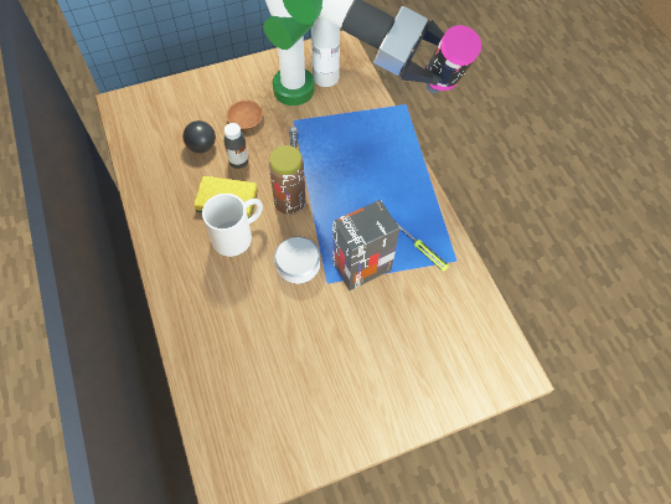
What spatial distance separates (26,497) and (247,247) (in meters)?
1.204

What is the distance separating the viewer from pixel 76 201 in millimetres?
1074

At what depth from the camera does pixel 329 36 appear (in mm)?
1263

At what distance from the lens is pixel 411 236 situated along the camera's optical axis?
3.928ft

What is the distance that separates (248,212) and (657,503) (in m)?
1.515

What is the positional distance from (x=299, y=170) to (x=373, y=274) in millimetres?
234

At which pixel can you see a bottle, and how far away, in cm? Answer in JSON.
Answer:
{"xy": [453, 57], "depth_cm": 97.1}

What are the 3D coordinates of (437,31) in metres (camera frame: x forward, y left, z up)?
(1.047, -0.173, 0.376)

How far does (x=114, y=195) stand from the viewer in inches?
62.41

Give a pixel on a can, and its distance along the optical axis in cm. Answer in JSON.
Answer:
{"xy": [297, 260], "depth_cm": 114.7}

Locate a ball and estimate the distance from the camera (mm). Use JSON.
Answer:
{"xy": [199, 137], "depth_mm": 1246}

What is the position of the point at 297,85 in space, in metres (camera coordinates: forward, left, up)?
(1.330, 0.083, 0.360)

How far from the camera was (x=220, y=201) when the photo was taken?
1151 millimetres

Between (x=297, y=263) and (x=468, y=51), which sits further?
(x=297, y=263)

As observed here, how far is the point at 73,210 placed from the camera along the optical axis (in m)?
1.031

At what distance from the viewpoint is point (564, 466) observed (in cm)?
189.4

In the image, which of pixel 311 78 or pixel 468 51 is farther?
pixel 311 78

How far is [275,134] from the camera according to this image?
1.325 metres

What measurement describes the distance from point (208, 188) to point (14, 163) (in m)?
1.532

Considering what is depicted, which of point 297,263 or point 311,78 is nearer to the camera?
point 297,263

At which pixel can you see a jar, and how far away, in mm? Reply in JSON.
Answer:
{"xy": [288, 179], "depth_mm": 1119}
